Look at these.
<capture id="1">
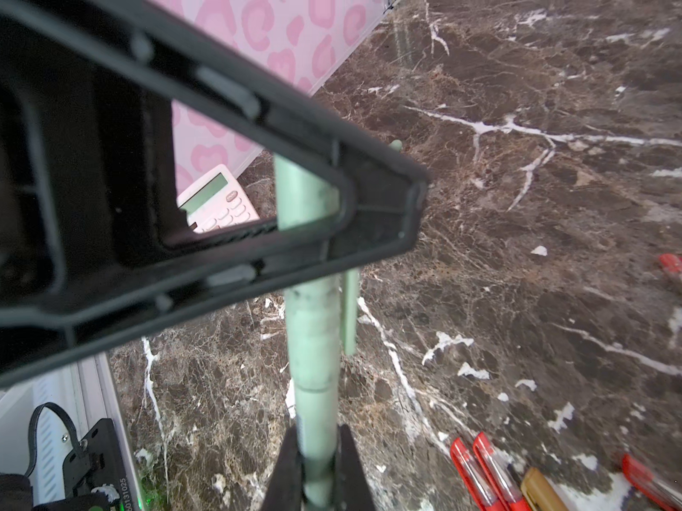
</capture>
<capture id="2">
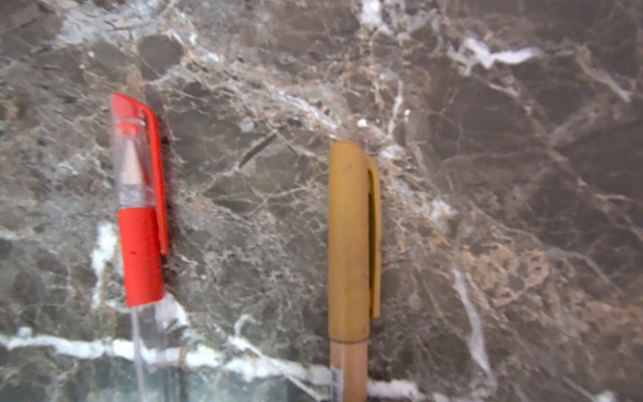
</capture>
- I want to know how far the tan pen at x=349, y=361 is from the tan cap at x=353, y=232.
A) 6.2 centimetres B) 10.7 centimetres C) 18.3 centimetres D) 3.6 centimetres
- D)
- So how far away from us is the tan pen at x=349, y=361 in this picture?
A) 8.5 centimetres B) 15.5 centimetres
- A)
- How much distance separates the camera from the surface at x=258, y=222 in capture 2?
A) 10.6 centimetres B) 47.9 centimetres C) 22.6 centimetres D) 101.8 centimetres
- A)
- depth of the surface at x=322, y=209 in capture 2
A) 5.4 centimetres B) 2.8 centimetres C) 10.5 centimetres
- C)
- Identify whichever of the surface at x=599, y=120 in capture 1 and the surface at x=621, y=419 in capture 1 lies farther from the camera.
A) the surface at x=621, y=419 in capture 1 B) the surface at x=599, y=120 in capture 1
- B)
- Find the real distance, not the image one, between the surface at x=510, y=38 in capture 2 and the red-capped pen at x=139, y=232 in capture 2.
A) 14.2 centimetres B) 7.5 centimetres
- A)
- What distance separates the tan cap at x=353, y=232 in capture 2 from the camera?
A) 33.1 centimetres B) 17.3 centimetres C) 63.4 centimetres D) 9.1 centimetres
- D)
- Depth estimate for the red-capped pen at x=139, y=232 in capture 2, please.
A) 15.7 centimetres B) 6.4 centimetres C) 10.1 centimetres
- C)
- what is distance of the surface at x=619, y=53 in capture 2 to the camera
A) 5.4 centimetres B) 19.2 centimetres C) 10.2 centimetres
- C)
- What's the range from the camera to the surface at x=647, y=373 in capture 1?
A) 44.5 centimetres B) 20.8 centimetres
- B)
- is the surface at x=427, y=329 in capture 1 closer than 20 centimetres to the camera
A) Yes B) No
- B)
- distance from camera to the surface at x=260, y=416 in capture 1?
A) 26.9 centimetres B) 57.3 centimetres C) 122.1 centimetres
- A)
